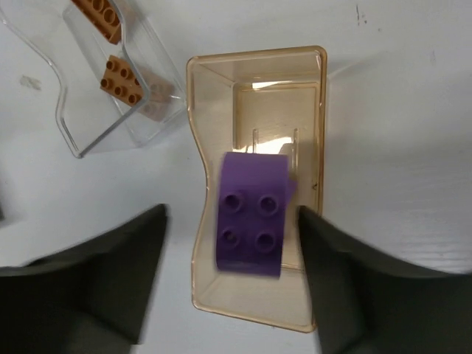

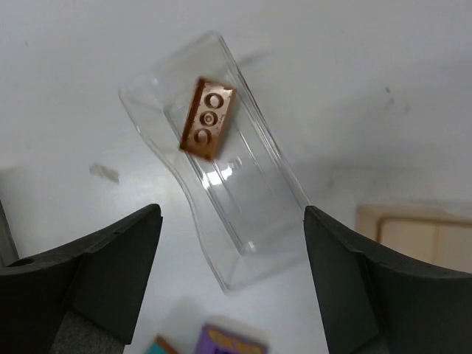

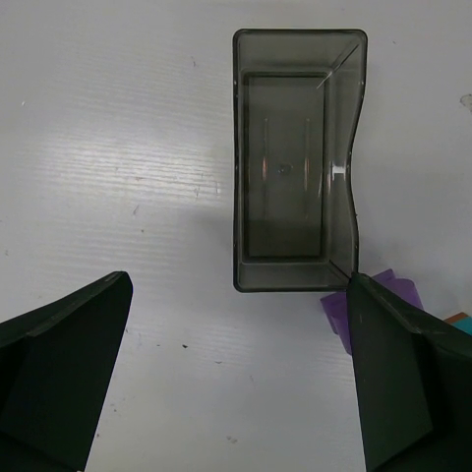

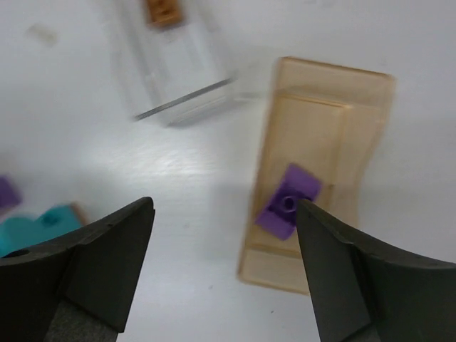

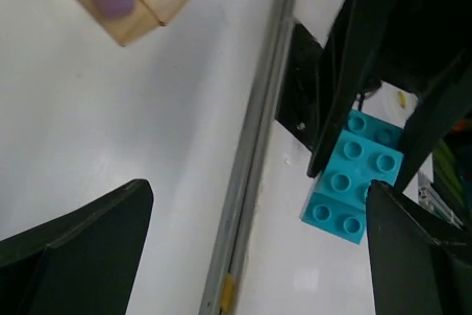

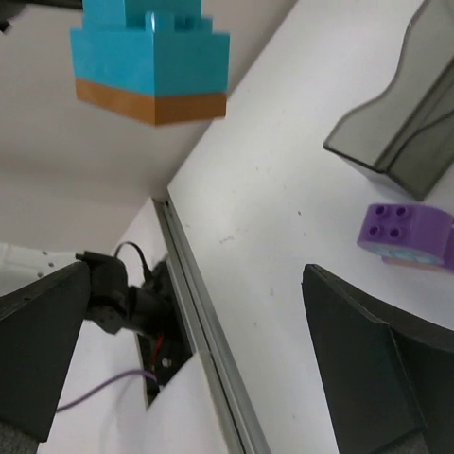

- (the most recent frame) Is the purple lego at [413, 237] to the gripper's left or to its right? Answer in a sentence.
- To center on the purple lego at [413, 237], the arm must translate right.
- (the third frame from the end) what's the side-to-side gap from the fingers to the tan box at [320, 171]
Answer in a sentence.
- To line the gripper up with the tan box at [320, 171], it needs to move 0.084 meters to the right.
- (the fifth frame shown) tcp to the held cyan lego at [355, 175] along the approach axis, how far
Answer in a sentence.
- The fingertips would draw even with the held cyan lego at [355, 175] after a forward move of 0.028 meters.
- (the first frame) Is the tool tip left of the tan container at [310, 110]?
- Yes
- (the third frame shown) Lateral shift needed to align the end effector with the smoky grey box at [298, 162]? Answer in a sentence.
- Laterally, the smoky grey box at [298, 162] lies away from the gripper tips by 0.047 meters to the right.
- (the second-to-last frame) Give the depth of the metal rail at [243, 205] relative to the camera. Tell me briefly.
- The metal rail at [243, 205] sits 0.482 meters from the camera.
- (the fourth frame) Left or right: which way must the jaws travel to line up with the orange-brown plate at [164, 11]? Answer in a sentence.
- Relative to the gripper, the orange-brown plate at [164, 11] is on the left.
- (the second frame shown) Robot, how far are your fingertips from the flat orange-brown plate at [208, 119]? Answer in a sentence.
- Distance from the claw tips to the flat orange-brown plate at [208, 119] is estimated at 0.113 meters.
